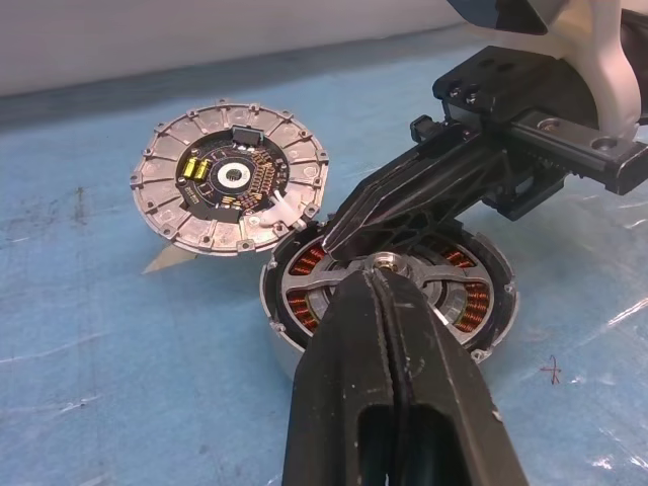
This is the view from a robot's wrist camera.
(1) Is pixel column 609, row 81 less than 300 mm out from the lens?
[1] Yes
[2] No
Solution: 1
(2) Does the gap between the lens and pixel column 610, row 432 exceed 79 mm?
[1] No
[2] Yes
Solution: 2
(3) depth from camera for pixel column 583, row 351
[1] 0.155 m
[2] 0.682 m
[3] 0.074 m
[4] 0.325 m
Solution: 1
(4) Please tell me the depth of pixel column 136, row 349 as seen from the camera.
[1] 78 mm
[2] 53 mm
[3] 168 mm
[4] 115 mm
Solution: 3
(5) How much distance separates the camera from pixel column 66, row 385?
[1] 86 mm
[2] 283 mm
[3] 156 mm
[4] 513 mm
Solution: 3
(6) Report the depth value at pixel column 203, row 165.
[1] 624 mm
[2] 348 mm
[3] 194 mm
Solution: 3
